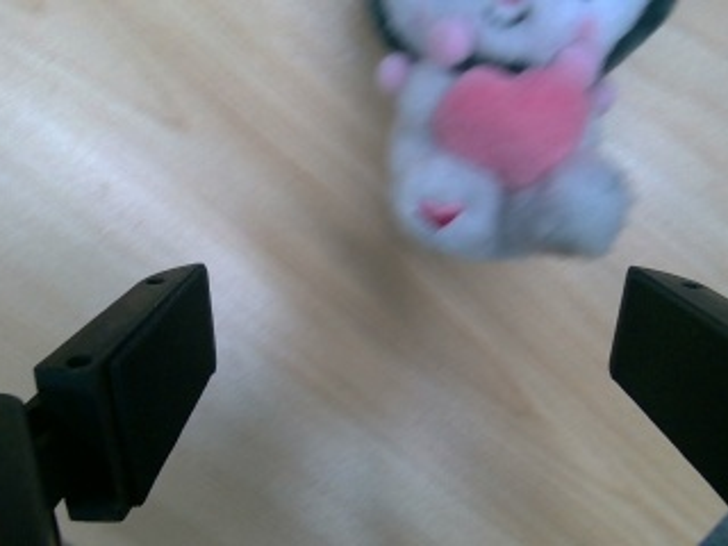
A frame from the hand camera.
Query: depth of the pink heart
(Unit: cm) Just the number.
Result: 9.7
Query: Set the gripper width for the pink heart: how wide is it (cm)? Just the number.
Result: 2.6
